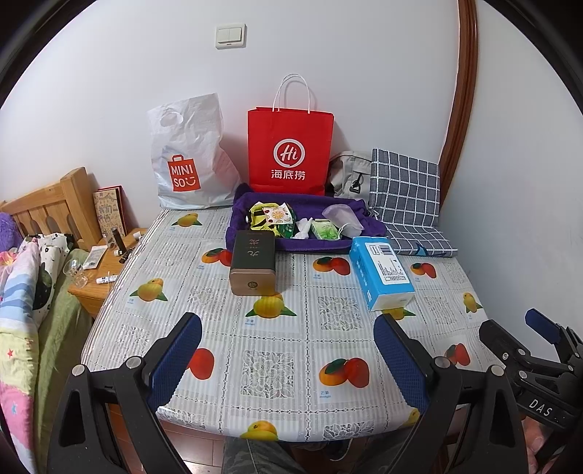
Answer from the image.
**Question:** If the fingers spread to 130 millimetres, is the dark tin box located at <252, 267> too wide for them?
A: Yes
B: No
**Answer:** B

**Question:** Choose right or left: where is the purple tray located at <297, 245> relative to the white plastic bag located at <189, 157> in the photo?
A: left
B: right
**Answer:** B

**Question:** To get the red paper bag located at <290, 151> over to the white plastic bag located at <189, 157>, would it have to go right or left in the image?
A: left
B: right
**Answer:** A

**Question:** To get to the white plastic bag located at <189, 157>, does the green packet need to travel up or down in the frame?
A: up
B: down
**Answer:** A

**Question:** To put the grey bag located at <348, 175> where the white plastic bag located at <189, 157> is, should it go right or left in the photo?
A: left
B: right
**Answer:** A

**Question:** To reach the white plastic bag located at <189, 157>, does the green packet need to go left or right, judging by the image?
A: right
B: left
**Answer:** B

